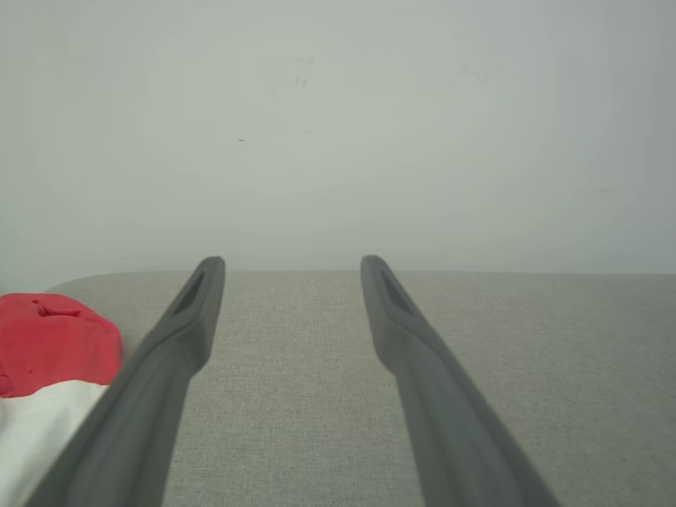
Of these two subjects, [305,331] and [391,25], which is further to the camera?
[391,25]

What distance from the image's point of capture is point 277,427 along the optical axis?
0.846ft

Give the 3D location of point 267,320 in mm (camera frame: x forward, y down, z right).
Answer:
(376, 73, -79)

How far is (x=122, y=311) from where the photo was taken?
0.394 meters

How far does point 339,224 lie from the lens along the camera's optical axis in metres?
0.670

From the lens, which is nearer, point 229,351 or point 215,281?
point 215,281

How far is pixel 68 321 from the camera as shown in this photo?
11.28 inches

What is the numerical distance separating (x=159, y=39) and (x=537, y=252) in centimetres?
78.8

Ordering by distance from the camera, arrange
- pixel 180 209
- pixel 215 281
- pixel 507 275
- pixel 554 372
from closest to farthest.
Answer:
pixel 215 281 → pixel 554 372 → pixel 507 275 → pixel 180 209

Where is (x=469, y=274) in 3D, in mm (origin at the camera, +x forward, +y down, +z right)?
(491, 29, 177)

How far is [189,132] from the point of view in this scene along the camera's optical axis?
584mm

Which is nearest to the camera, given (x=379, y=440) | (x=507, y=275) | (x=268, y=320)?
(x=379, y=440)

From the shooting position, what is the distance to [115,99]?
0.553 m

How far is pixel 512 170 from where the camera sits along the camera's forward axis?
2.096ft

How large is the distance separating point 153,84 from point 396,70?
1.345 ft

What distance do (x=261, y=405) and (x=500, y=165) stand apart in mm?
573

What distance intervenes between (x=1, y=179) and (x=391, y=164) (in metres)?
0.764

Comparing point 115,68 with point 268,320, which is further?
point 115,68

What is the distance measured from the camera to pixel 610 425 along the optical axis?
269 mm

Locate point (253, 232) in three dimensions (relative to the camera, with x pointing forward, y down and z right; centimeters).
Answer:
(67.1, -4.2, -17.0)

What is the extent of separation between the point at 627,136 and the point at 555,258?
24.5cm

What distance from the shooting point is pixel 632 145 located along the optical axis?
24.68 inches

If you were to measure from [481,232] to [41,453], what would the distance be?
695mm
